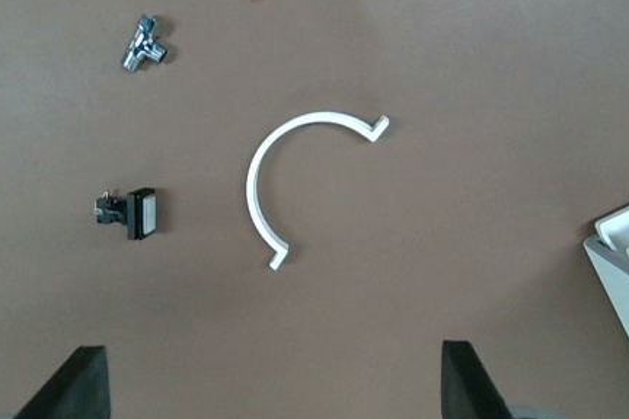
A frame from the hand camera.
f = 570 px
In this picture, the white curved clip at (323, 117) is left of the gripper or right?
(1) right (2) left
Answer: (1) right
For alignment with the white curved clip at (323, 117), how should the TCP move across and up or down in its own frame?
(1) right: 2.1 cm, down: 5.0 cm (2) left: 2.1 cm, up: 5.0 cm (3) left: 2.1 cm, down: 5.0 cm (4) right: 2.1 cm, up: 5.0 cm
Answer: (4) right: 2.1 cm, up: 5.0 cm
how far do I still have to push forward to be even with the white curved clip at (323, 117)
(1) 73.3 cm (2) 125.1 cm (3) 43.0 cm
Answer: (3) 43.0 cm
